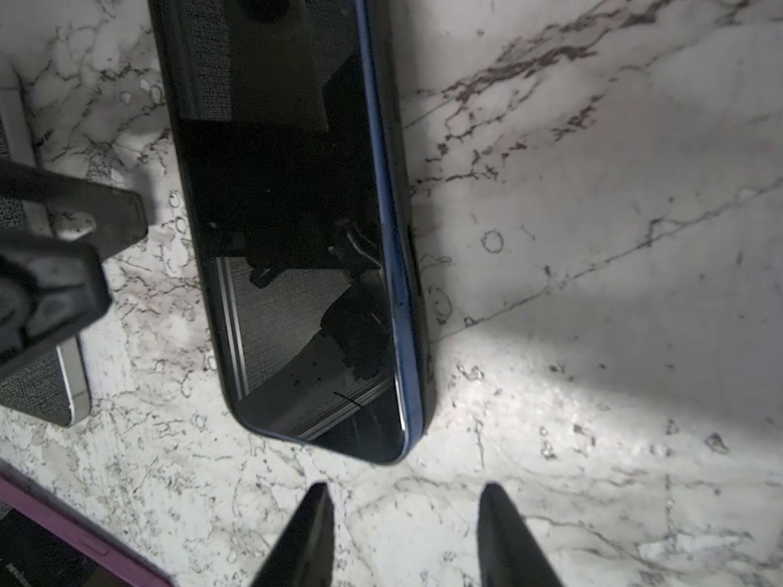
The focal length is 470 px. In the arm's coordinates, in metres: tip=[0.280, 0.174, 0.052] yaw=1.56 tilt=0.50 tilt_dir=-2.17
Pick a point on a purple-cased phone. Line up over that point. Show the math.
Purple-cased phone: pixel (10, 495)
Where the gripper would land: (462, 411)
Offset right in the image: about -0.235 m
Offset up in the image: about -0.095 m
Image right, in the arm's axes = (cos(yaw), sin(yaw)) = (cos(1.56), sin(1.56)) = (0.011, 1.000)
Image up, in the arm's axes = (-sin(yaw), cos(yaw)) = (-1.000, 0.011)
Move = offset right * image right + offset up * image up = -0.235 * (0.011, 1.000) + (-0.095) * (-1.000, 0.011) = (0.092, -0.236) m
New position = tip + move = (0.280, 0.174) + (0.092, -0.236) = (0.372, -0.062) m
Length of the move = sqrt(0.092^2 + (-0.236)^2) = 0.253 m
Already lined up (within 0.02 m)? 0.253 >= 0.02, so no
